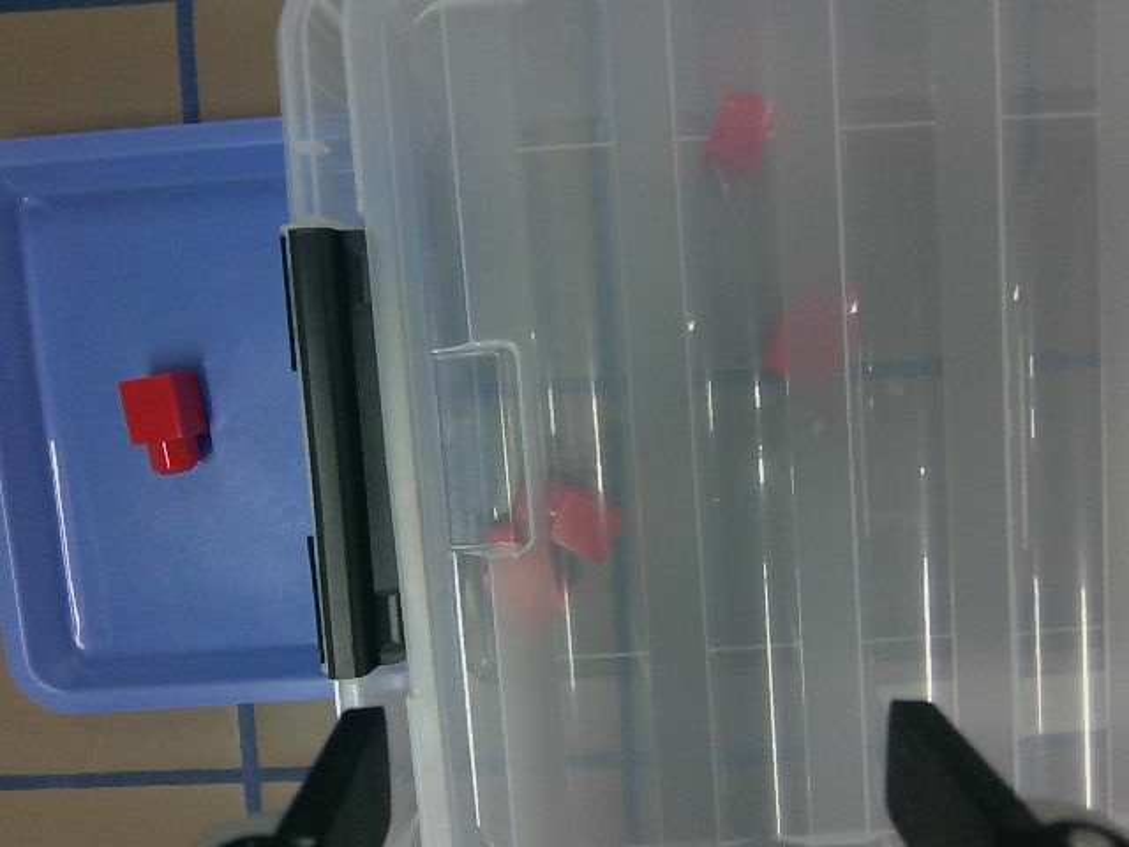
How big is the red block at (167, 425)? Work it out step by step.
Real size ≈ 5.7 cm
Edges: (156, 374), (178, 472)
Size in the image = sqrt((178 - 156)^2 + (472 - 374)^2) = 100 px
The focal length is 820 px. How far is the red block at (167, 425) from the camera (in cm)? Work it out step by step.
Distance = focal length * real size / size in the image = 820 * 5.7 / 100 = 46.7 cm
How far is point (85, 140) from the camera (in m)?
0.43
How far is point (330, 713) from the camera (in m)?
0.49
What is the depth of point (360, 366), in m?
0.24
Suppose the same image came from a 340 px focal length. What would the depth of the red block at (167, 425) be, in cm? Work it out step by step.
Distance = focal length * real size / size in the image = 340 * 5.7 / 100 = 19.4 cm
